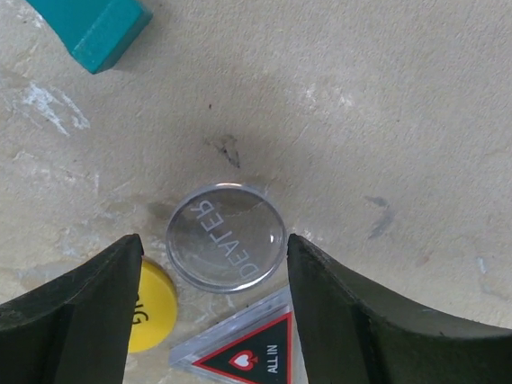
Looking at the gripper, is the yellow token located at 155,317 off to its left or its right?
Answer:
left
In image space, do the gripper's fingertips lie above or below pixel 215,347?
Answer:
above
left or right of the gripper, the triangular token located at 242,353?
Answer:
right
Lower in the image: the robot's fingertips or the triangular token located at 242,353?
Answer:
the triangular token located at 242,353
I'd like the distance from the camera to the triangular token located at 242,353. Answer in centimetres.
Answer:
17.9 cm
